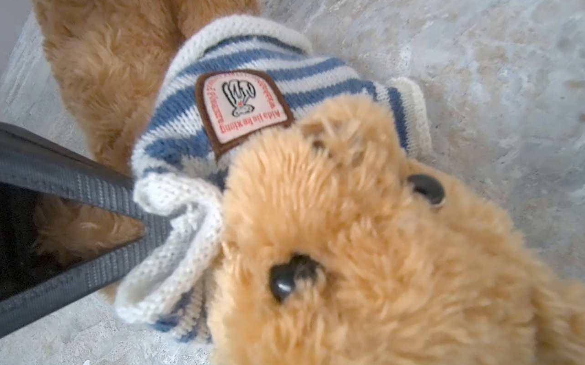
Prompt: State how much farther from the camera the point at (102,279) is than the point at (278,134). [centimetres] Return JSON.
Response: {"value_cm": 2.1}

Prompt: State how much farther from the camera the blue-and-white striped shirt at (262,69) is than the point at (62,288). [centimetres] Return JSON.
Response: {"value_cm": 4.2}

Prompt: State how much farther from the camera the point at (120,140) is than the point at (239,320). [centimetres] Return JSON.
Response: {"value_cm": 8.2}

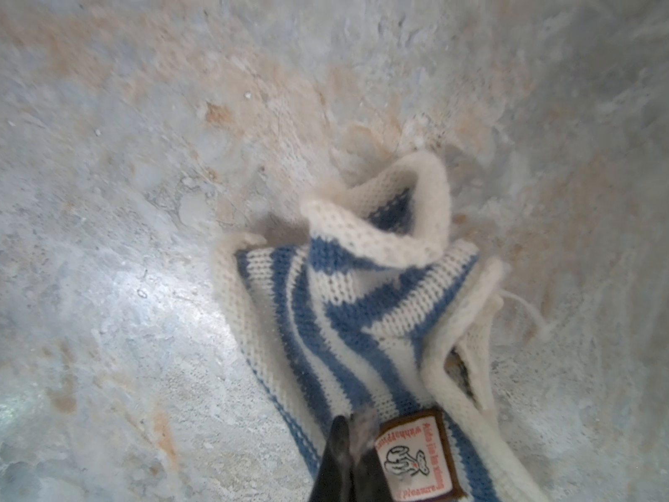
Prompt: State how much farther from the camera the point at (415,15) is than the crumpled blue-and-white striped shirt at (348,304). [centimetres] Return JSON.
Response: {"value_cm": 2.4}

